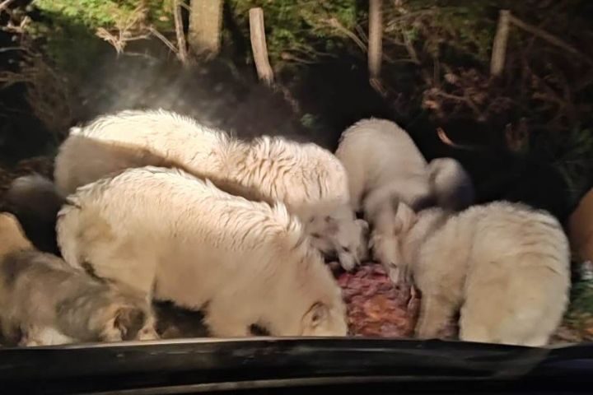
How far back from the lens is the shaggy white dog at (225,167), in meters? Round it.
roughly 4.25 meters
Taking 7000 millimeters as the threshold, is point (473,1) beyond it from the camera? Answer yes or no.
no
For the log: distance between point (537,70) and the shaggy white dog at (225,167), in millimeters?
roughly 1124 millimeters
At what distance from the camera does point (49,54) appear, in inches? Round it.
roughly 163 inches
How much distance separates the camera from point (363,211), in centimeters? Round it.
roughly 433 centimeters
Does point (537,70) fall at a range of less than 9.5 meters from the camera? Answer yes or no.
yes
